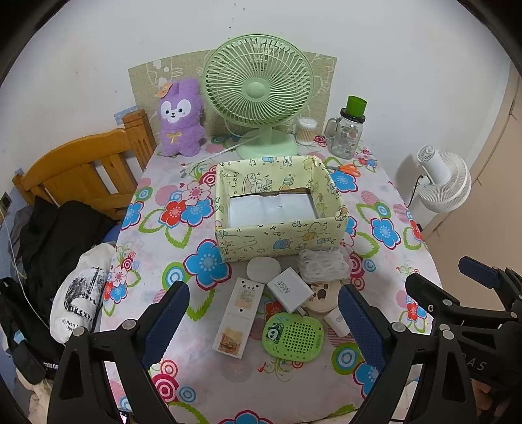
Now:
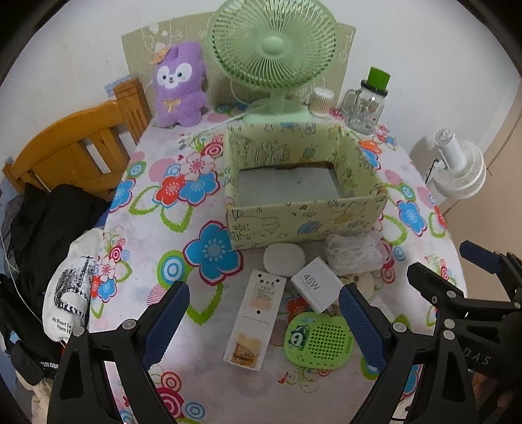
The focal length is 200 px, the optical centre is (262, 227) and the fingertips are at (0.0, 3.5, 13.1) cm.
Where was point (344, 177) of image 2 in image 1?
[317, 201]
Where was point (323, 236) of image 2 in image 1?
[296, 251]
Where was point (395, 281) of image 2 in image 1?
[364, 289]
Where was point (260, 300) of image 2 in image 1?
[242, 301]
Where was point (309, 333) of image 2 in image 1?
[283, 329]
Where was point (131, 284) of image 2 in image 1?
[141, 289]
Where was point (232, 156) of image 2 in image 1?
[222, 186]
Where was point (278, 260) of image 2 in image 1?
[258, 270]
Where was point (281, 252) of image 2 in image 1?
[261, 264]
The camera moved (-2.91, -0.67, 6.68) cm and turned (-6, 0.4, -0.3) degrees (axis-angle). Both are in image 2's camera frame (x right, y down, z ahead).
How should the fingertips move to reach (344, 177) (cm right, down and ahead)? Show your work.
In image 1: (317, 201)
Lens distortion: too large to triangulate
Depth ≈ 30.4 cm
Right of the camera ≈ 13.4 cm
Down from the camera ≈ -8.2 cm
Offset = (right, down, depth) − fingertips = (13.4, -8.2, 30.4) − (0.0, 3.5, 13.1) = (13.4, -11.7, 17.3) cm
Would the fingertips close on that exact spot? no
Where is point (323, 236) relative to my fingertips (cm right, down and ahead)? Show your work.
In image 1: (296, 251)
Lens distortion: small
Corrected for the turn = (296, 251) rotated by (6, -0.4, 0.3) degrees = (294, 230)
Parallax in x = 294 − 323 = -29 px
Pixels from centre = 294 − 262 = 32 px
Depth = (focal length × move right − pixels from centre × move ahead) / parallax = (200 × (-2.91) − 32 × 6.68) / (-29) = (-582 − 213.76) / (-29) = -795.76 / (-29) = 27.4 cm
Right of the camera ≈ 8.6 cm
Down from the camera ≈ 1.2 cm
Offset = (right, down, depth) − fingertips = (8.6, 1.2, 27.4) − (0.0, 3.5, 13.1) = (8.6, -2.3, 14.3) cm
Would the fingertips close on that exact spot? no
